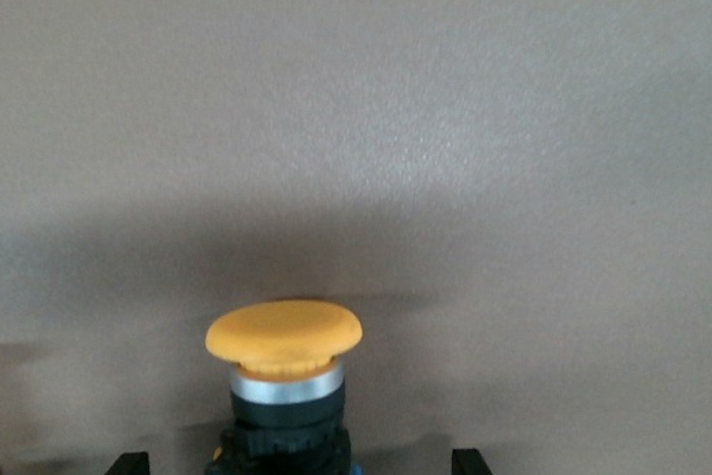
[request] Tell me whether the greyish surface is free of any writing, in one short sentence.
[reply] Yes, the greyish surface has no writing on it.
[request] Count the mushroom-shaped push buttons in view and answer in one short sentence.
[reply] There is one mushroom-shaped push button.
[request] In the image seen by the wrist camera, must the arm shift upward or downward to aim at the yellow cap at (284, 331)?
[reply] Up.
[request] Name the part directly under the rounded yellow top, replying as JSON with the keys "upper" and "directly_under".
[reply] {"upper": "rounded yellow top", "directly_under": "silver ring"}
